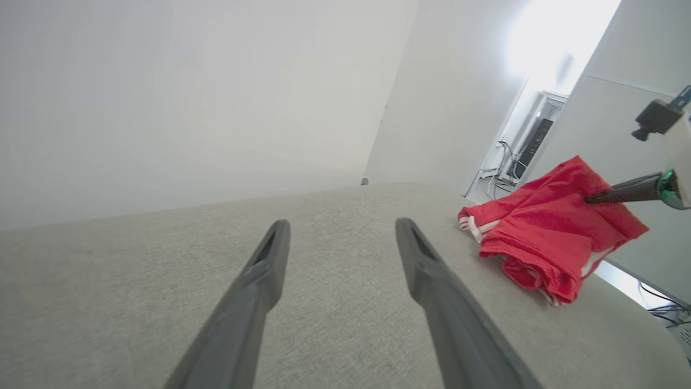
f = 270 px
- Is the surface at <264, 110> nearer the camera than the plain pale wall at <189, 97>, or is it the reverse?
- The nearer one is the plain pale wall at <189, 97>.
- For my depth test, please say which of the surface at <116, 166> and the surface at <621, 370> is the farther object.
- The surface at <116, 166> is more distant.
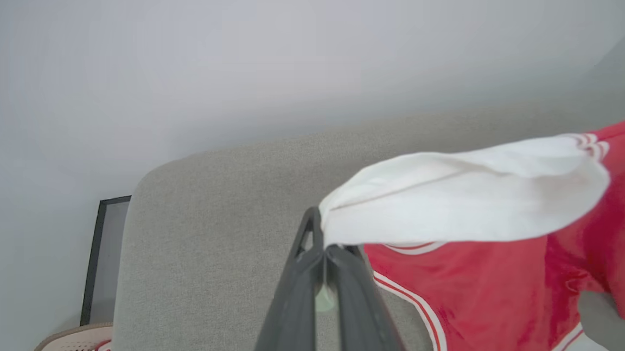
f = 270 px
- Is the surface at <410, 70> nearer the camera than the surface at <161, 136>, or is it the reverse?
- The nearer one is the surface at <410, 70>.
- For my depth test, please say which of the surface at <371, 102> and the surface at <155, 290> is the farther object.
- The surface at <371, 102> is more distant.
